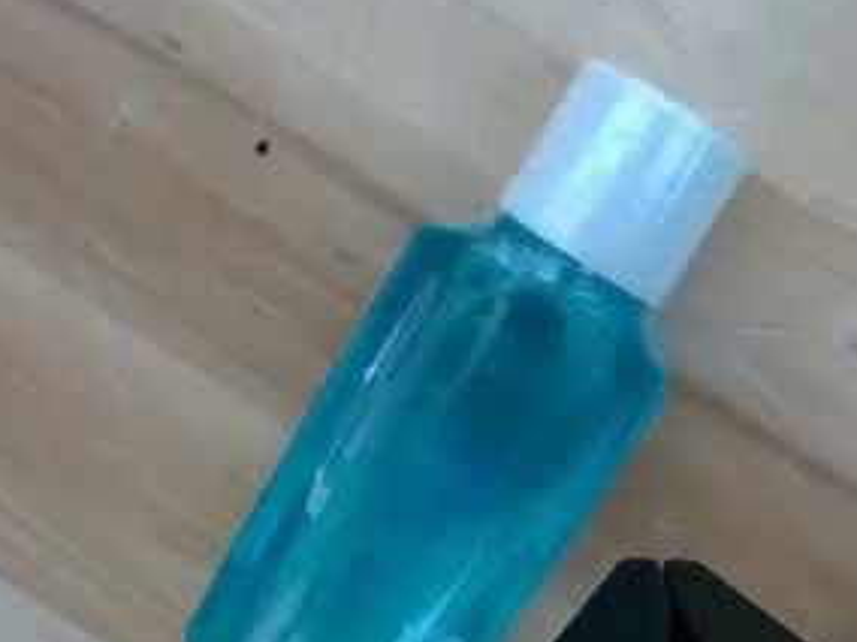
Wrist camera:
Does the white cap at (623, 182) fit in 0.035 metres of space side to side?
(1) Yes
(2) No
Answer: 1
Could you estimate how far the white cap at (623, 182) is from the camera?
(1) 0.109 metres
(2) 0.193 metres
(3) 0.344 metres
Answer: 1
In the actual world, the blue bottle at (496, 384) is how far from the white cap at (623, 182)?
(1) 0.008 metres
(2) 0.015 metres
(3) 0.004 metres
(4) 0.027 metres
Answer: 4
